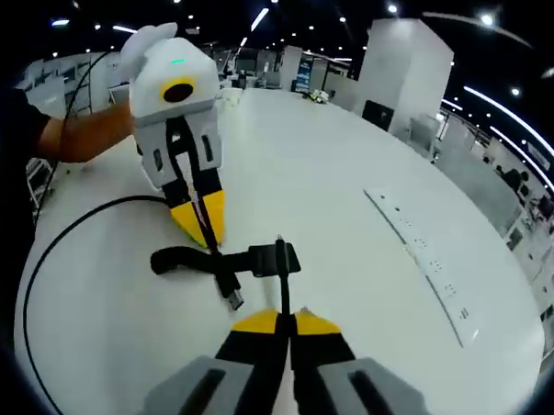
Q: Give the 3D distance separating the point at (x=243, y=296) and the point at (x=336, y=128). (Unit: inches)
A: Best guess: 26.5 inches.
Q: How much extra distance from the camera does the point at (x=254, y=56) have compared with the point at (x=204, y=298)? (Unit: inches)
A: Roughly 175.6 inches farther from the camera.
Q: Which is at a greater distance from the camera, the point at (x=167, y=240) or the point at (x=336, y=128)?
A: I think the point at (x=336, y=128).
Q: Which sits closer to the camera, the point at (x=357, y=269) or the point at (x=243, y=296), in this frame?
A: Pretty sure it's the point at (x=243, y=296).
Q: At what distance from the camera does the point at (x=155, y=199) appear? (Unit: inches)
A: The point at (x=155, y=199) sits about 8.5 inches away.
